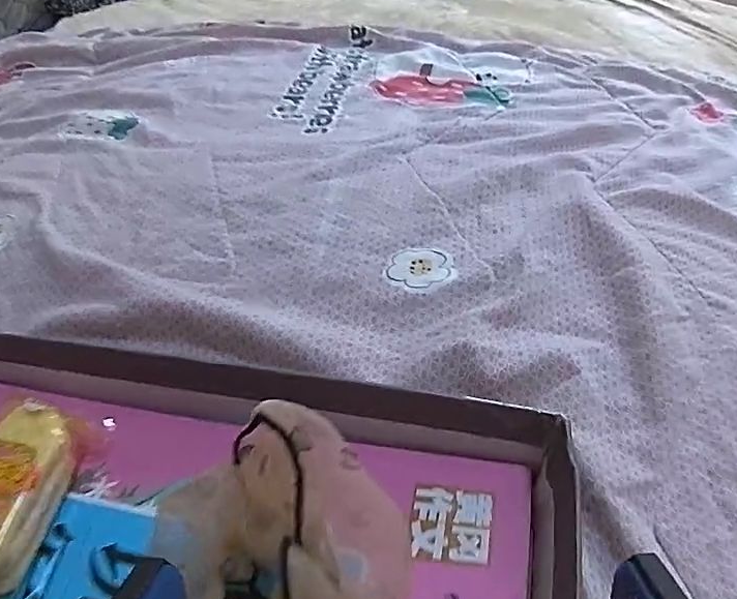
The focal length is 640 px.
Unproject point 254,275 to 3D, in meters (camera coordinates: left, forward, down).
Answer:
(0.059, 0.327, -0.013)

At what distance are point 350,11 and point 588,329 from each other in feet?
2.019

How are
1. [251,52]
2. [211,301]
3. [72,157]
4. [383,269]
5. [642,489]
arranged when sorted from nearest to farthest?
1. [642,489]
2. [211,301]
3. [383,269]
4. [72,157]
5. [251,52]

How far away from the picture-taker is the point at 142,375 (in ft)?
0.848

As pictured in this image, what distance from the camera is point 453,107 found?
1.608ft

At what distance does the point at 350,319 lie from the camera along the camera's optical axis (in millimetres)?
305

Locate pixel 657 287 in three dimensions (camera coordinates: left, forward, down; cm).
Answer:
(-15.1, 31.1, -1.0)

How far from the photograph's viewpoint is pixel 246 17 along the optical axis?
757 millimetres

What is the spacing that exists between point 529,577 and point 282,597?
97mm

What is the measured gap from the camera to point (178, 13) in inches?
31.28

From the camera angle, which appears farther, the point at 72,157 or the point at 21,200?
the point at 72,157

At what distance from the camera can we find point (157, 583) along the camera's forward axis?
9.9cm

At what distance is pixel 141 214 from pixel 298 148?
0.116 m

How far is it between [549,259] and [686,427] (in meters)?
0.118

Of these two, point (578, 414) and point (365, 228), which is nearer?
point (578, 414)

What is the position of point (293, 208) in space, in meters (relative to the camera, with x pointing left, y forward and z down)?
(0.043, 0.366, -0.053)

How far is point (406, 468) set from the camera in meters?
0.242

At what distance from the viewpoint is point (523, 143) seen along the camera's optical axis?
438mm

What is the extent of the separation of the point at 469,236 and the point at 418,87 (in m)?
0.229

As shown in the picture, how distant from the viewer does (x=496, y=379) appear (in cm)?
27.1

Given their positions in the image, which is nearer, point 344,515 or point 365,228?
point 344,515

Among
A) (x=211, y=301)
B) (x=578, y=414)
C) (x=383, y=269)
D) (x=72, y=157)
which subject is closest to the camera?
(x=578, y=414)
